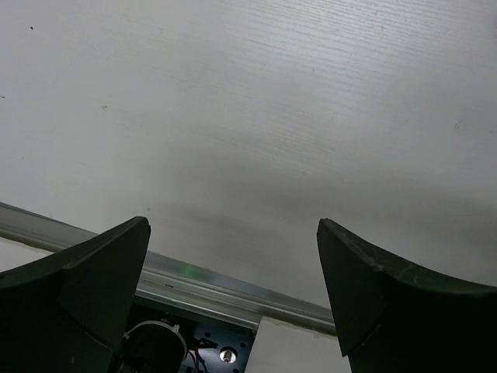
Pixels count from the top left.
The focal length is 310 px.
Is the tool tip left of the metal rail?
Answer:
No.
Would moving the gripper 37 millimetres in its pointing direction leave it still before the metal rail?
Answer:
Yes.
